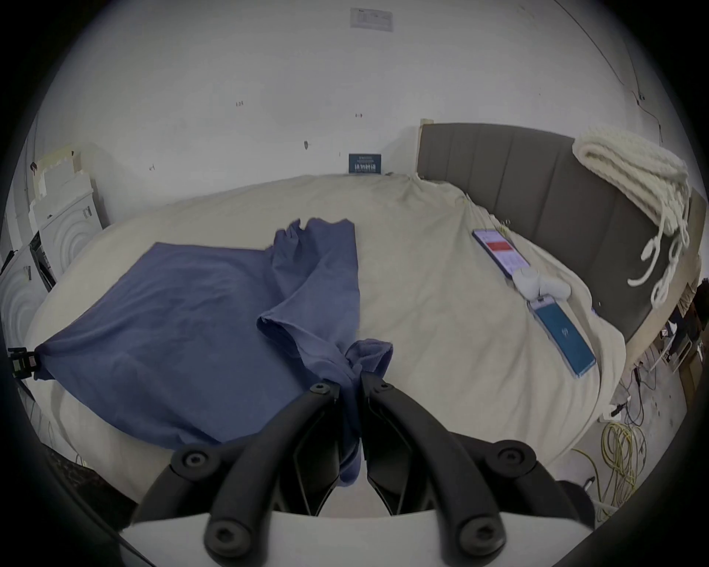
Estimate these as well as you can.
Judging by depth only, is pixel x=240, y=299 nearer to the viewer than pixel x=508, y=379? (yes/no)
No
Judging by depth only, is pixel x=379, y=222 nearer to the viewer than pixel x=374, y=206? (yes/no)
Yes
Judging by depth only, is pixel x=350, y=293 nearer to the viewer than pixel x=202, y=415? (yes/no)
No
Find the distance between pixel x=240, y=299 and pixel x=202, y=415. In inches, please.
6.2 in
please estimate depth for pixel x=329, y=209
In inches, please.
20.8 in
